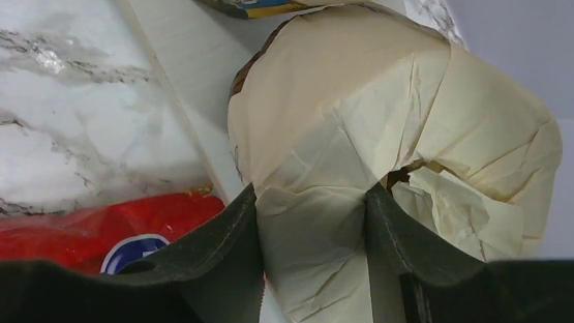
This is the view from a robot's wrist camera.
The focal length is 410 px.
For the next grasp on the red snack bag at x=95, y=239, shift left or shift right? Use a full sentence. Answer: From the hand's current position, the red snack bag at x=95, y=239 is to the left.
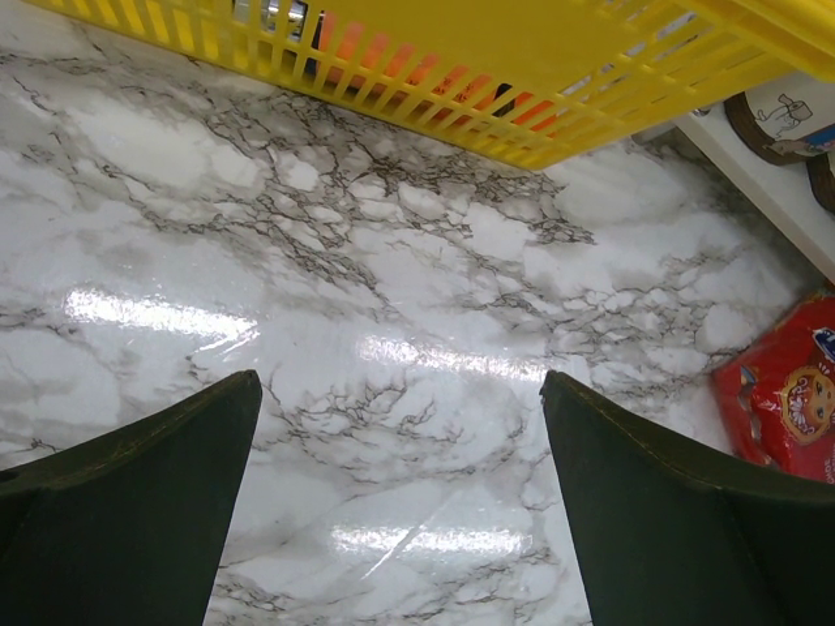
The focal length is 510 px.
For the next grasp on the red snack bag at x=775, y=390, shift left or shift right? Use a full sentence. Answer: From the hand's current position, the red snack bag at x=775, y=390 is to the right.
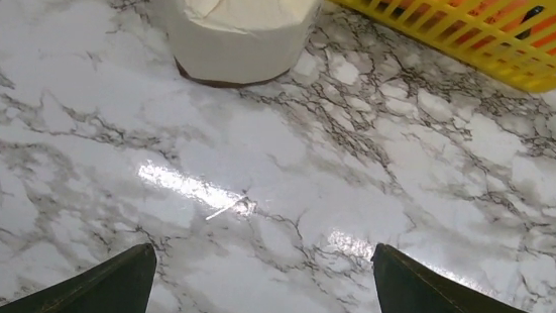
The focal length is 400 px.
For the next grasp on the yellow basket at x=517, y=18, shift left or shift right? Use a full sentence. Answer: From the hand's current position, the yellow basket at x=517, y=18 is to the right.
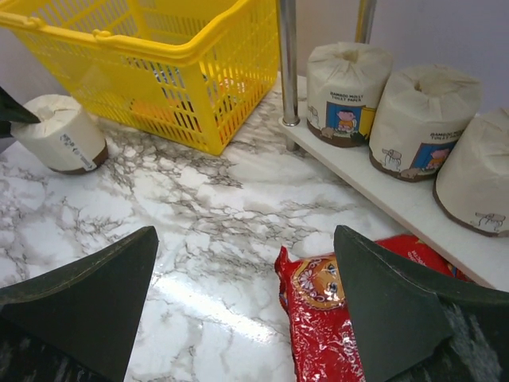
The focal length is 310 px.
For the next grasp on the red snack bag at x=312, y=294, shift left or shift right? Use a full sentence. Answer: From the hand's current position, the red snack bag at x=312, y=294 is to the right.
